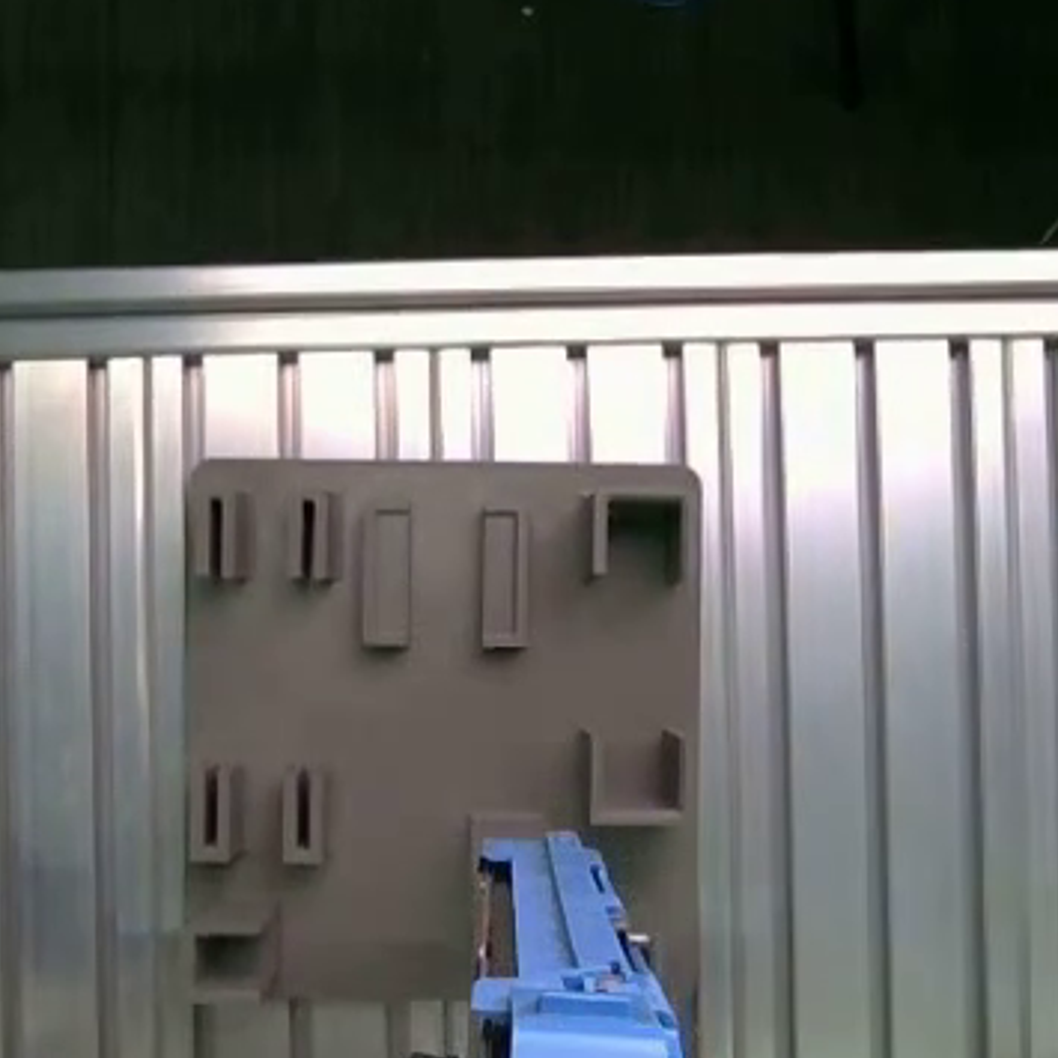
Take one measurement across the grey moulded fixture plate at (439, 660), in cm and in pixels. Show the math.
Physical span ≈ 21.6 cm
Edges: (442, 463), (442, 999)
Span in the image = 999 - 463 = 536 px
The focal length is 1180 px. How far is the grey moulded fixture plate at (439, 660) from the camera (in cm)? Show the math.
Depth = focal length × physical span / span in the image = 1180 × 21.6 / 536 = 47.6 cm
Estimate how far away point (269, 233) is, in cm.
130.6
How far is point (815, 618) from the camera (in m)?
0.486
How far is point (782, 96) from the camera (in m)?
1.308
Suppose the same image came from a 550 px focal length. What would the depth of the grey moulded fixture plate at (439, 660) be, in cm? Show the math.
Depth = focal length × physical span / span in the image = 550 × 21.6 / 536 = 22.2 cm
